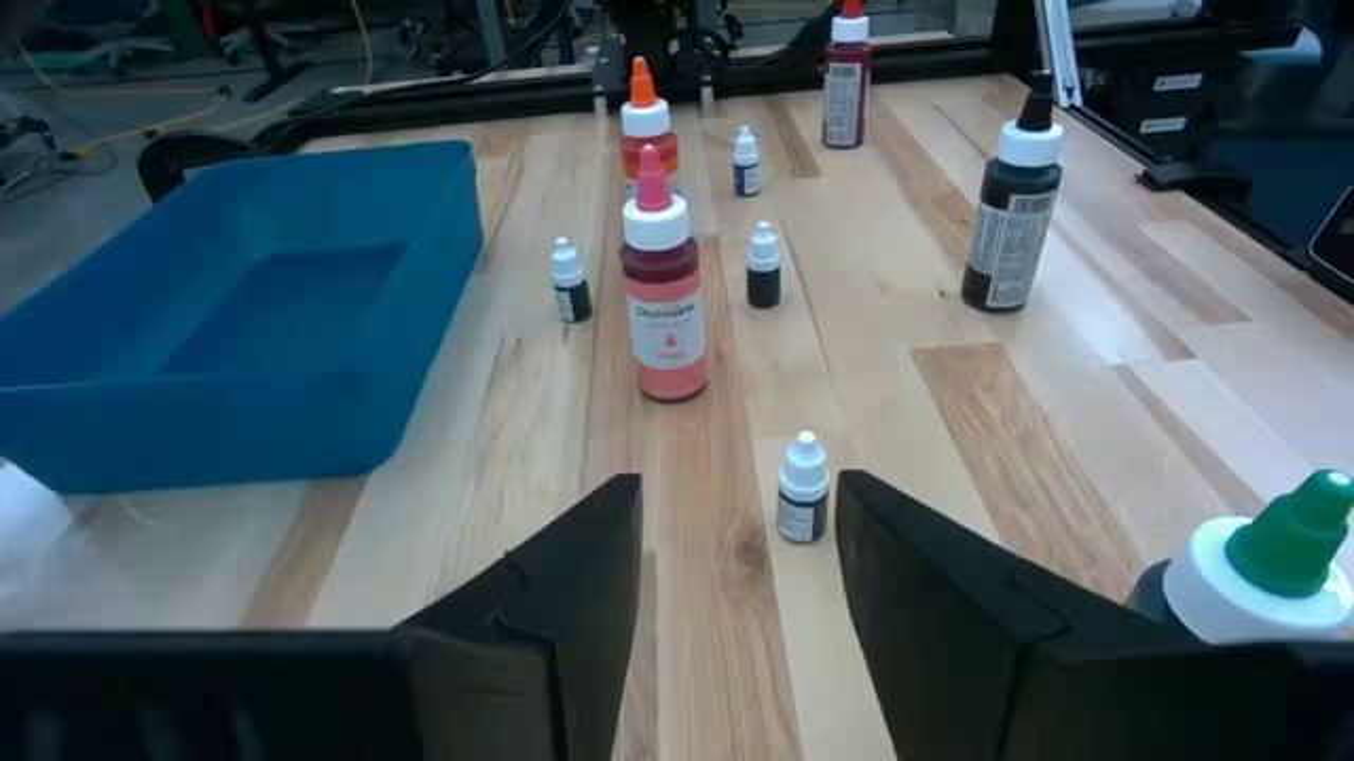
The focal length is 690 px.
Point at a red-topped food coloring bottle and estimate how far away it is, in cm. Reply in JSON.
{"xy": [661, 254], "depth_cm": 28.9}
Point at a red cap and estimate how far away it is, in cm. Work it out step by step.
Position in the image: (650, 193)
Edges: (654, 149), (654, 210)
Size in pixels = 210 - 149 = 61 px
Physical size ≈ 2.4 cm
Depth = focal length × physical size / size in pixels = 690 × 2.4 / 61 = 27.1 cm
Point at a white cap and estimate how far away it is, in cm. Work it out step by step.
Position in the image: (807, 455)
Edges: (803, 432), (803, 502)
Size in pixels = 502 - 432 = 70 px
Physical size ≈ 2.7 cm
Depth = focal length × physical size / size in pixels = 690 × 2.7 / 70 = 26.6 cm
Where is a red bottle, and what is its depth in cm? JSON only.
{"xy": [849, 49], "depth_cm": 53.0}
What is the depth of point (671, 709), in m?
0.224
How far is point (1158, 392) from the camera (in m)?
0.320
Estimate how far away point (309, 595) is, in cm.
26.6
